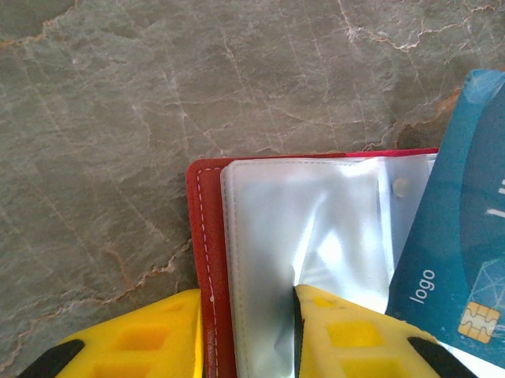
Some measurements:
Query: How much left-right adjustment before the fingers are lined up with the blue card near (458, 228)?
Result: For the blue card near (458, 228): 2.5 inches right.
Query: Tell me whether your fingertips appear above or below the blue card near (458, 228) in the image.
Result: In the image, the fingertips are below the blue card near (458, 228).
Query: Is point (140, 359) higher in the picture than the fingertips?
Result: No.
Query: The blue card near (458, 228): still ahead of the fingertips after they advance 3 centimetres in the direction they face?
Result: no
